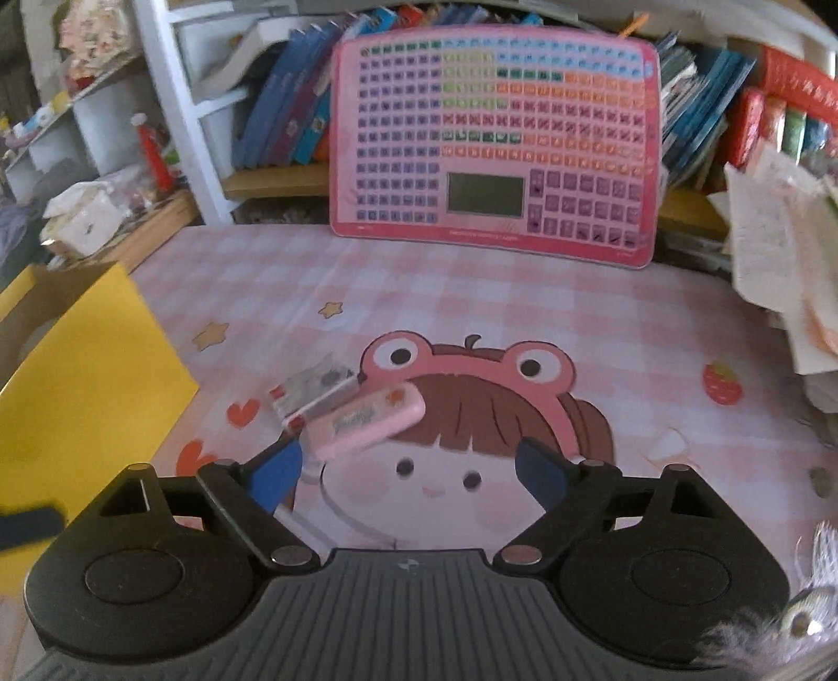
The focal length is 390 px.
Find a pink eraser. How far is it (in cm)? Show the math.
Position in the image: (376, 417)
Opposite edges: (352, 401), (371, 444)
Span in pixels = √((371 − 352)² + (444 − 401)²) = 47 px
Physical span ≈ 2.7 cm
Distance from the camera = focal length × physical span / span in pixels = 390 × 2.7 / 47 = 22.4 cm
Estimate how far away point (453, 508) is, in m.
0.186
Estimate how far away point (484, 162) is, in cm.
31.3
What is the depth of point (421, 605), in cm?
4.6
